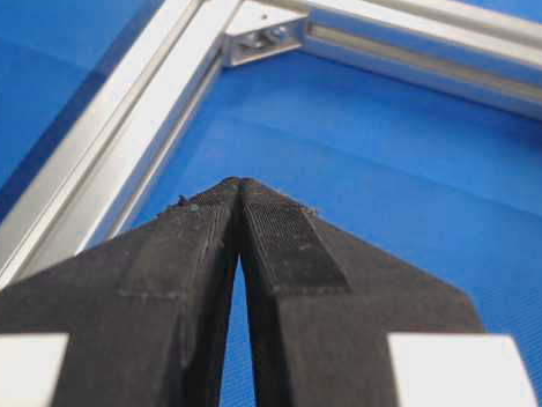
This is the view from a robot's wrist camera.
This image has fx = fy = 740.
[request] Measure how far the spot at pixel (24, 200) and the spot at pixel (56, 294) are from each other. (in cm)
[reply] about 16.4 cm
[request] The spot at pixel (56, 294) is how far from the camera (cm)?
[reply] about 7.8 cm
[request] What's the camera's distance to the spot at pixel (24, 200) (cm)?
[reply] about 23.2 cm
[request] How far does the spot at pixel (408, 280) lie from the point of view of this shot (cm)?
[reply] about 8.3 cm
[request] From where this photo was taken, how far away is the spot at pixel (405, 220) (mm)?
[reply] about 286 mm
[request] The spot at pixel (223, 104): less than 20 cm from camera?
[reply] no
